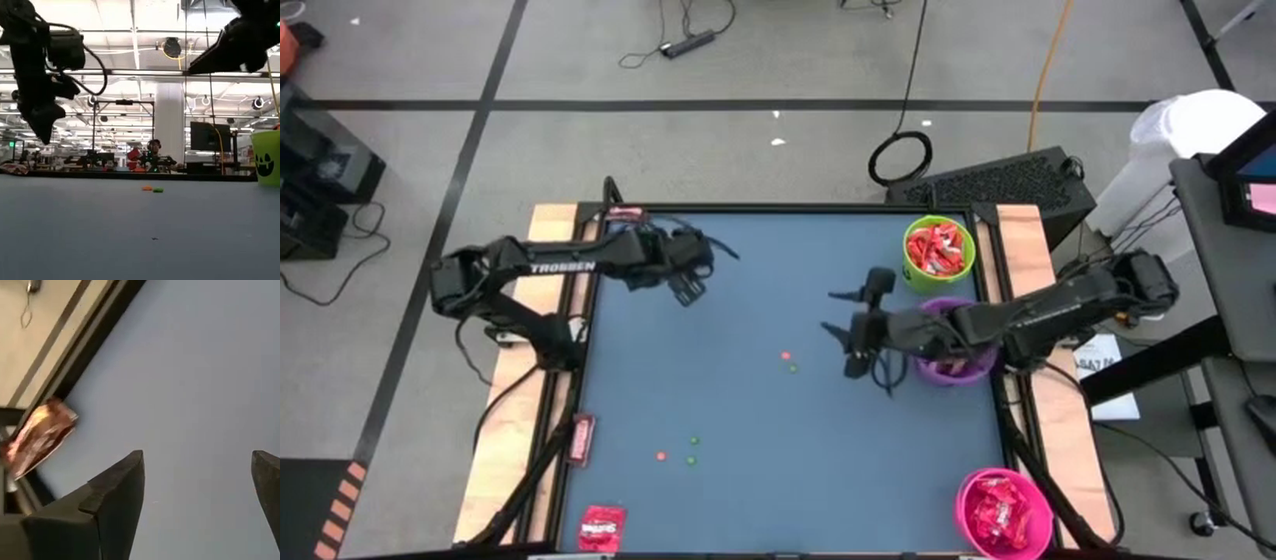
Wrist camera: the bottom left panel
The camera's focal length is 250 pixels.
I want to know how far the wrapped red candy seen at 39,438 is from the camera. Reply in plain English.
Its depth is about 0.254 metres.

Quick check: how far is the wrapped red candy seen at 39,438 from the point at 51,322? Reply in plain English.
approx 1.532 metres

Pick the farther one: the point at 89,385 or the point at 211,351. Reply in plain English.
the point at 89,385

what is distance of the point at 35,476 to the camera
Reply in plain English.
0.291 metres.

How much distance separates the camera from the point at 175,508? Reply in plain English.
0.201 metres from the camera.

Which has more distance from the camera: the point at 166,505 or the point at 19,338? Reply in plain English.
I think the point at 19,338.

